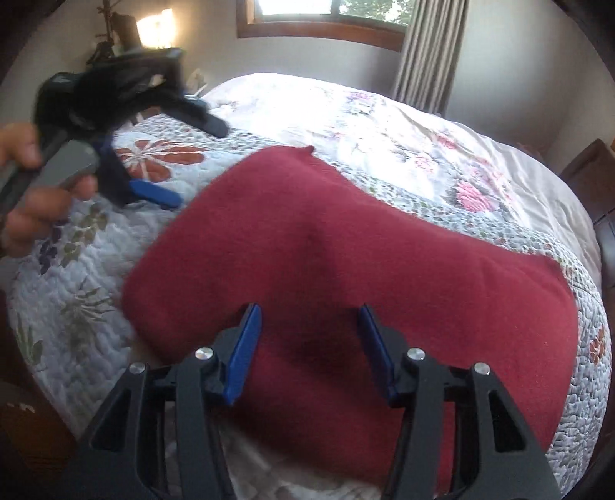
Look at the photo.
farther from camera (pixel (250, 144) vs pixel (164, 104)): pixel (250, 144)
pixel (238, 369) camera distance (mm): 75
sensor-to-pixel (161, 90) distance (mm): 100
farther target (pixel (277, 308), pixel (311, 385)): pixel (277, 308)
